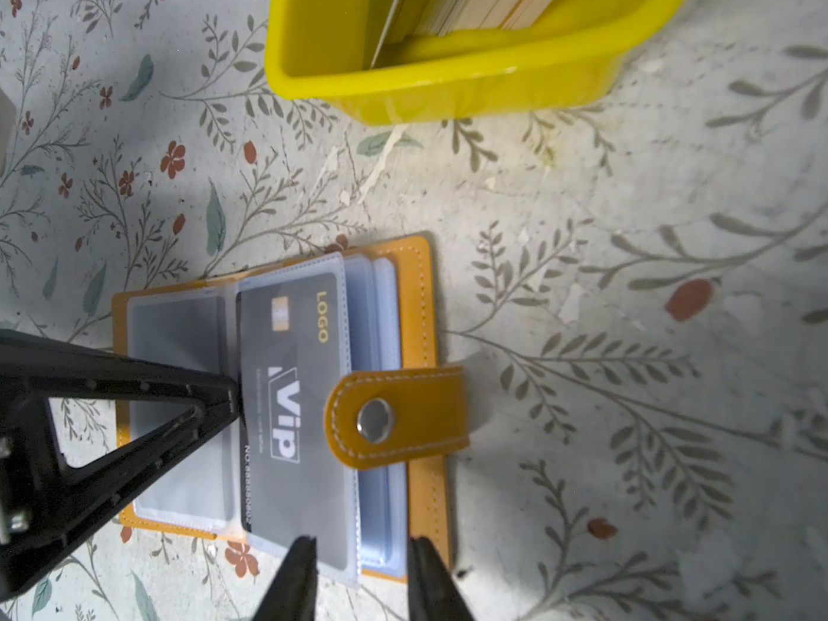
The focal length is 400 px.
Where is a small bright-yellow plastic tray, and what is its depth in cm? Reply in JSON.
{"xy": [463, 74], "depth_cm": 8.5}
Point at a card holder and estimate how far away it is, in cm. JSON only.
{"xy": [412, 446], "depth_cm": 9.9}
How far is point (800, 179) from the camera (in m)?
0.09
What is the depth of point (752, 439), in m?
0.09
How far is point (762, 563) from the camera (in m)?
0.09
